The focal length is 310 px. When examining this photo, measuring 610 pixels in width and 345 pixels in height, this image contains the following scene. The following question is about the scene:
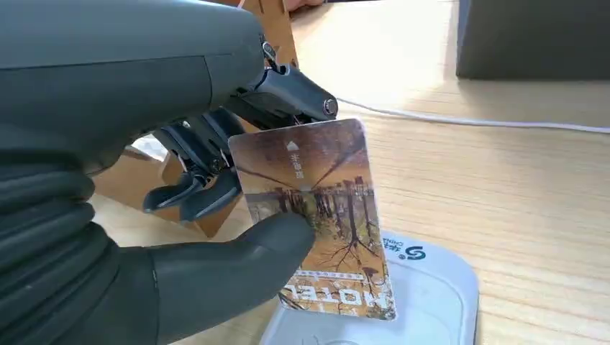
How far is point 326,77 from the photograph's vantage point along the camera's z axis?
1.127 ft

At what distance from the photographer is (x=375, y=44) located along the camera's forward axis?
1.221ft

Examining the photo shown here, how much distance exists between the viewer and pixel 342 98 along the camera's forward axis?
0.31 metres

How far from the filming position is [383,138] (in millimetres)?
268
